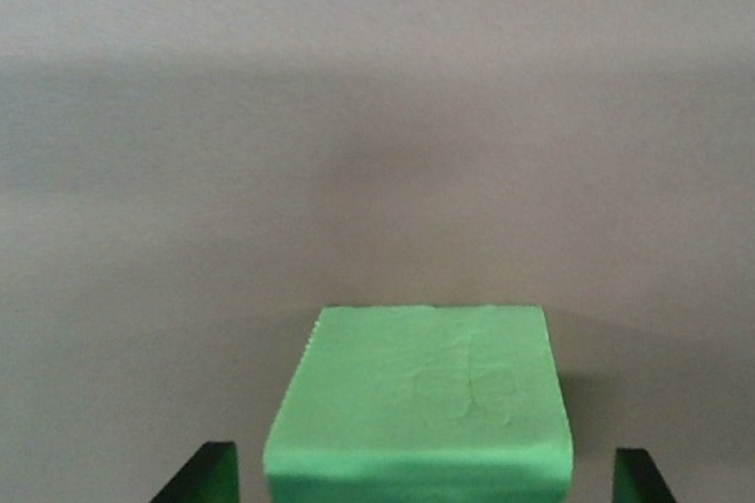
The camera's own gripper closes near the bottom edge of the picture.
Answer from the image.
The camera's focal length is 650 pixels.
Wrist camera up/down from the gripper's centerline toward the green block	up
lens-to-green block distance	4.6 inches
